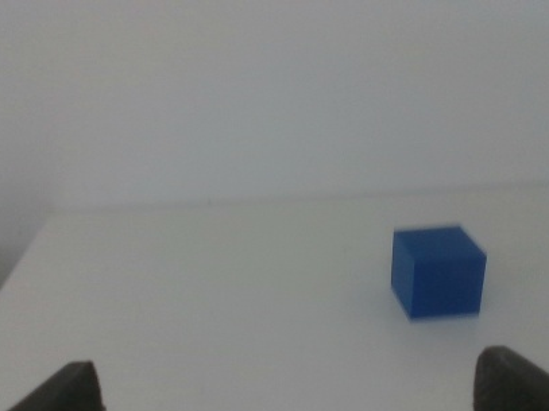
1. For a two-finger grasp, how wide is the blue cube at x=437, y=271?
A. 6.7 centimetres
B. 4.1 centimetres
A
